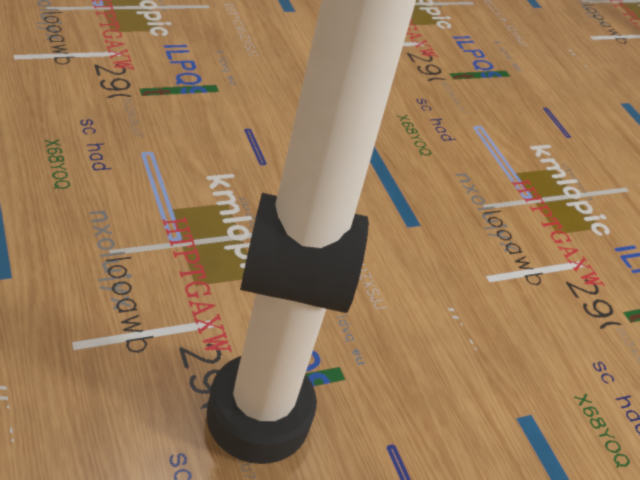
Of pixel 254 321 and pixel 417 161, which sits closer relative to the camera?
pixel 254 321

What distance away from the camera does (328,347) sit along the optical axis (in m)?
0.699

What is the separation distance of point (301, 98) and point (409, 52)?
63.3 centimetres

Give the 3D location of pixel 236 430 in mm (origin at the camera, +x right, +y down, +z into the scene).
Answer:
(-59, 135, 589)

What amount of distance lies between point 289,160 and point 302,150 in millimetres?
15

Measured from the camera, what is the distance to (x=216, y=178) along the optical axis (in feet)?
2.672

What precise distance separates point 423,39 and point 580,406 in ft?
1.805

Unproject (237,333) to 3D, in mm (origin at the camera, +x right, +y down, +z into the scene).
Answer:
(-68, 77, 690)

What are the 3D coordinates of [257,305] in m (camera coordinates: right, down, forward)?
(-0.040, 0.041, 0.528)

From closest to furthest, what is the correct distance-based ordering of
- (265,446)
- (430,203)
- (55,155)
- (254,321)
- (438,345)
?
(254,321), (265,446), (438,345), (55,155), (430,203)

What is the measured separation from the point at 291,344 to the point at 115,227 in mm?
278

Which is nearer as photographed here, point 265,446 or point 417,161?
point 265,446

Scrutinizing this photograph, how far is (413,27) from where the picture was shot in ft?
3.582

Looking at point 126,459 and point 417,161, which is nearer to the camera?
point 126,459

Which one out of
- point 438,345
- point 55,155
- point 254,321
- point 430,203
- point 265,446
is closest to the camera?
point 254,321

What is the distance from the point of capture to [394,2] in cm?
40.3

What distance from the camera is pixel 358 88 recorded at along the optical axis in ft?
1.392

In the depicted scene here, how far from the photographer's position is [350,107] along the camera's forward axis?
43.0 cm

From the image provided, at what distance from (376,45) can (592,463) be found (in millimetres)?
424

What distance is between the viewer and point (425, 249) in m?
0.805

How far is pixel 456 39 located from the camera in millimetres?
1093

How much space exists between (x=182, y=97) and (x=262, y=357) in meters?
0.429

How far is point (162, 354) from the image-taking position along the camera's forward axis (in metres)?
0.660
